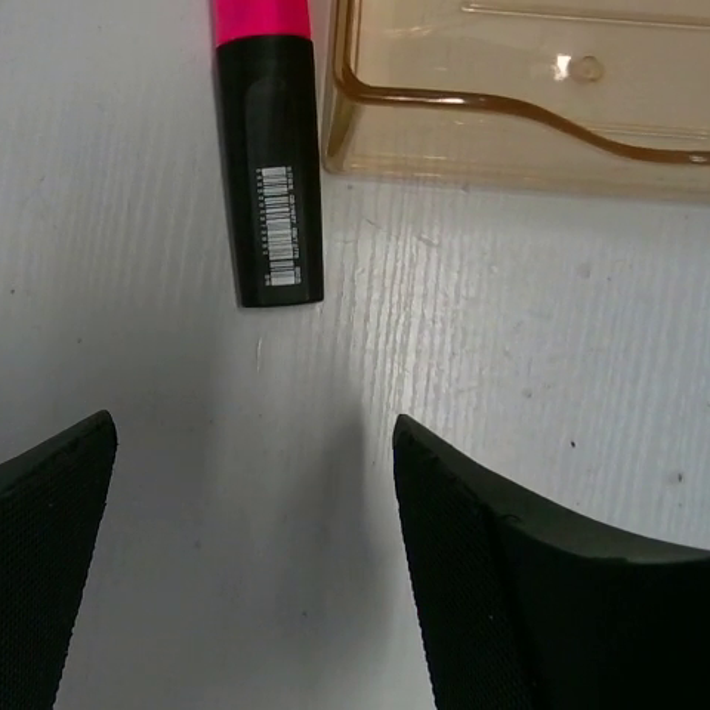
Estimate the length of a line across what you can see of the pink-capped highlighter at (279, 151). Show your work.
True span ~ 2.6 cm
Edge pixels: (225, 154), (317, 149)
Span in the image = sqrt((317 - 225)**2 + (154 - 149)**2) = 92 px
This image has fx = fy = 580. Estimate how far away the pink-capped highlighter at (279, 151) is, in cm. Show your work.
Depth = focal length * true span / span in the image = 580 * 2.6 / 92 = 16.4 cm
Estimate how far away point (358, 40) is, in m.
0.170
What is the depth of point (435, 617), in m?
0.110
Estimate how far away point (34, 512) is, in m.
0.102
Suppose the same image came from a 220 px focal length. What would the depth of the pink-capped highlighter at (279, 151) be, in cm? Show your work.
Depth = focal length * true span / span in the image = 220 * 2.6 / 92 = 6.2 cm
